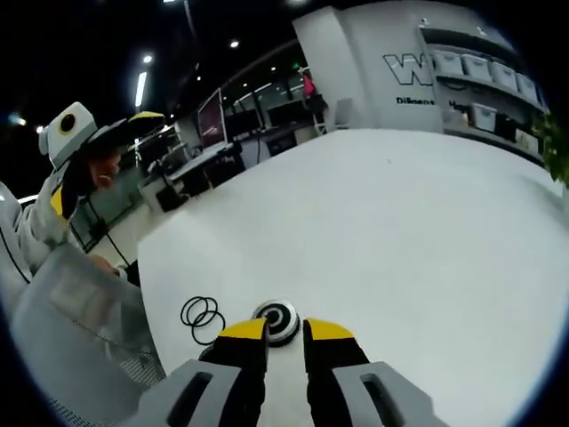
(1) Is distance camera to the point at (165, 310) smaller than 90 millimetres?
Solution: No.
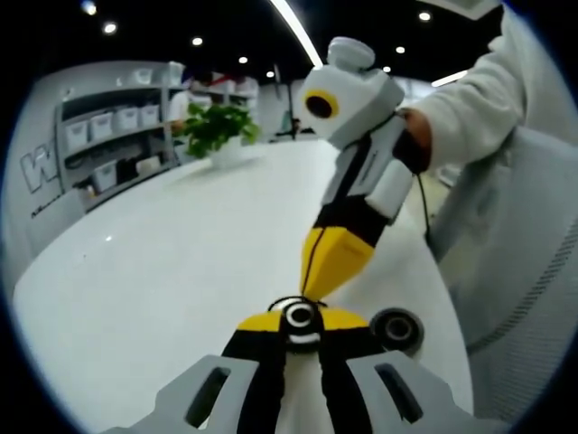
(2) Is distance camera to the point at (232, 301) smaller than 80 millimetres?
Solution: No.
